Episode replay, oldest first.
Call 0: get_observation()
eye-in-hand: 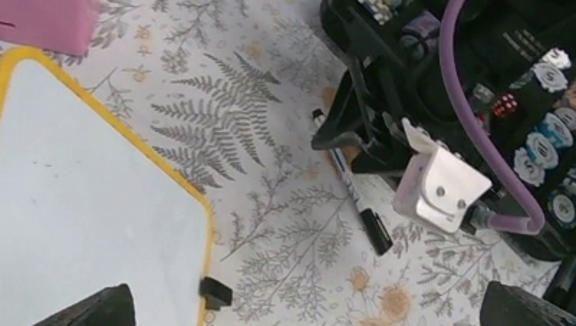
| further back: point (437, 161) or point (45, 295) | Point (437, 161) |
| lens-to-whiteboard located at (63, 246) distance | 0.297 m |
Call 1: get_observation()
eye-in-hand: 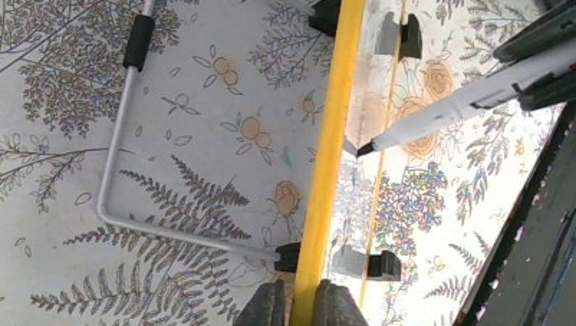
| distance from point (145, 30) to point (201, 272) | 0.125 m |
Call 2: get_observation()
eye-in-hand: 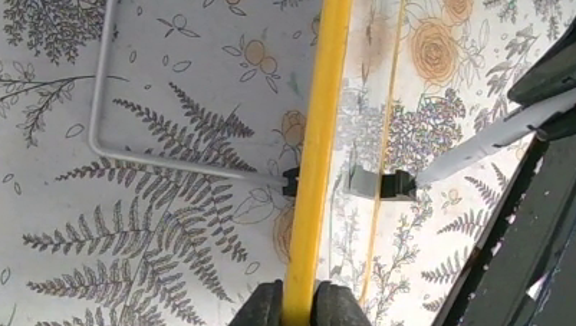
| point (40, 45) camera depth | 0.270 m |
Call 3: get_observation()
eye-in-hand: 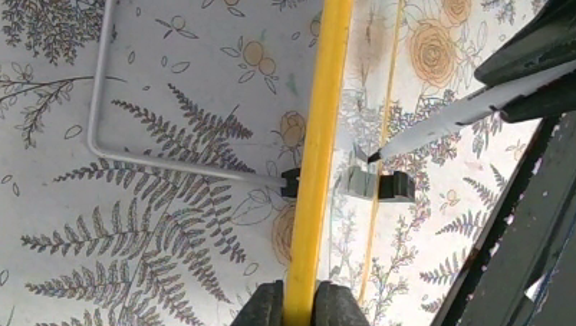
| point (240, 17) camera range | 0.320 m |
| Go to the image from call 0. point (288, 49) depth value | 0.585 m |
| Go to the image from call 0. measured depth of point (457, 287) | 0.546 m |
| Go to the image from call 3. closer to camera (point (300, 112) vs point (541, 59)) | Point (541, 59) |
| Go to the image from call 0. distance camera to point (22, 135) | 0.279 m |
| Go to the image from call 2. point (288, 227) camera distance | 0.330 m |
